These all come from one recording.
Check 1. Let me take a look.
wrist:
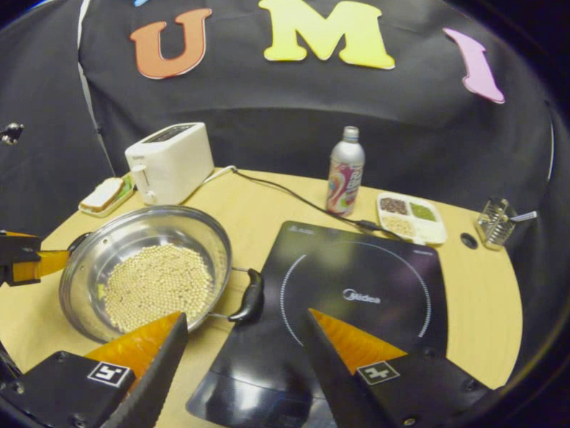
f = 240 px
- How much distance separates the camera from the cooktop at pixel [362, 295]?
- 0.263 meters.
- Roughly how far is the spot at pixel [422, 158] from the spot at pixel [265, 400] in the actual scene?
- 0.704 meters.
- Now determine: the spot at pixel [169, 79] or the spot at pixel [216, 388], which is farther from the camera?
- The spot at pixel [169, 79].
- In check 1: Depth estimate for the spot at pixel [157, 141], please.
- 0.422 meters.
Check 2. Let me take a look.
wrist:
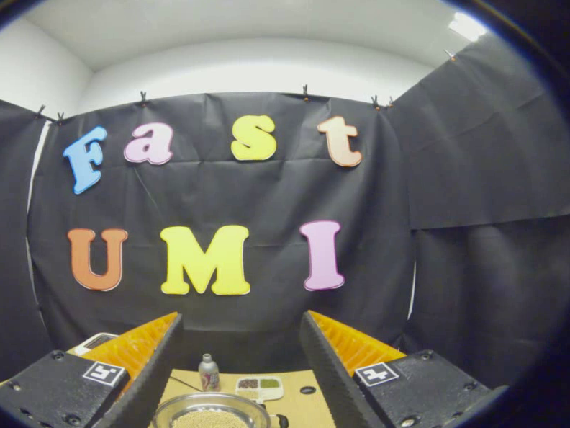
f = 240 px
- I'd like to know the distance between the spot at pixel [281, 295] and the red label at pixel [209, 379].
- 0.441 meters.
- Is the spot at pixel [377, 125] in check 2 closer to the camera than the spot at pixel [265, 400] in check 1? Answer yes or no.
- No.
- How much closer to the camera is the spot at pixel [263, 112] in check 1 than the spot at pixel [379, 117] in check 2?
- 0.490 meters.
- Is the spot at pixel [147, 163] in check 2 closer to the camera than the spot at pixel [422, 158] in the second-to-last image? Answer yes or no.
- No.
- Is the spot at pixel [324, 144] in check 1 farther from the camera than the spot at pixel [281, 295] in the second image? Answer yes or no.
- No.
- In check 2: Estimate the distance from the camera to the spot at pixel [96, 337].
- 0.508 meters.
